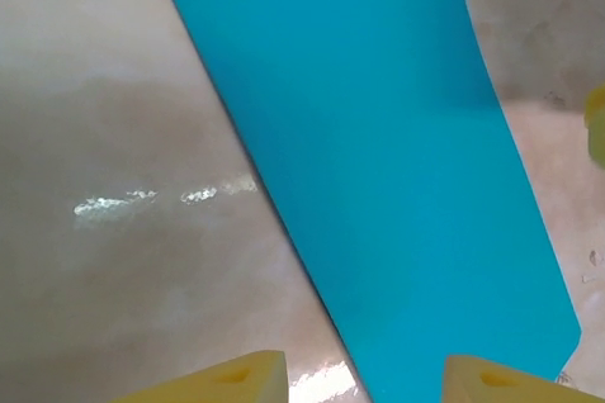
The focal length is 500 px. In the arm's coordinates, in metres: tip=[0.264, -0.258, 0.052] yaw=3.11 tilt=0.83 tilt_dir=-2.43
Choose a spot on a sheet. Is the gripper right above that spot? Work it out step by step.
Sheet: at (359, 128)
Spot straight below the gripper: (269, 340)
Gap right in the image ~ 0.026 m
Gap up in the image ~ 0.057 m
Image right, in the arm's axes = (cos(yaw), sin(yaw)) = (cos(3.11), sin(3.11)) = (-1.000, 0.032)
Image up, in the arm's axes = (-sin(yaw), cos(yaw)) = (-0.032, -1.000)
Move = gap right * image right + gap up * image up = 0.026 * (-1.000, 0.032) + 0.057 * (-0.032, -1.000) = (-0.028, -0.056) m
New position = tip + move = (0.264, -0.258) + (-0.028, -0.056) = (0.236, -0.314) m
Length of the move = sqrt((-0.028)**2 + (-0.056)**2) = 0.063 m
Lined up (within 0.02 m)? 0.063 >= 0.02, so no
